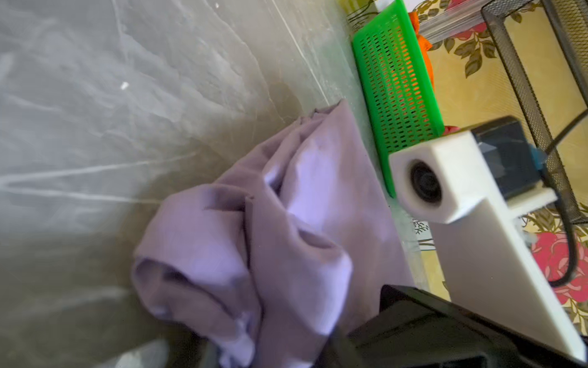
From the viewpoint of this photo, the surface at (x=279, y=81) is 20.8 cm away.
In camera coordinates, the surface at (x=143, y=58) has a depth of 10.1 cm.
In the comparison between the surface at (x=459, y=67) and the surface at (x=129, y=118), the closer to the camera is the surface at (x=129, y=118).
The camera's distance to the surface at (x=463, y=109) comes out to 69.6 cm.
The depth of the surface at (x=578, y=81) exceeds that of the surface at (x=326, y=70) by 17.7 cm.
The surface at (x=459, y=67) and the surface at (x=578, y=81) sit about 23.2 cm from each other.
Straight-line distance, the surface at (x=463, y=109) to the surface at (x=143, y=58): 75.8 cm.
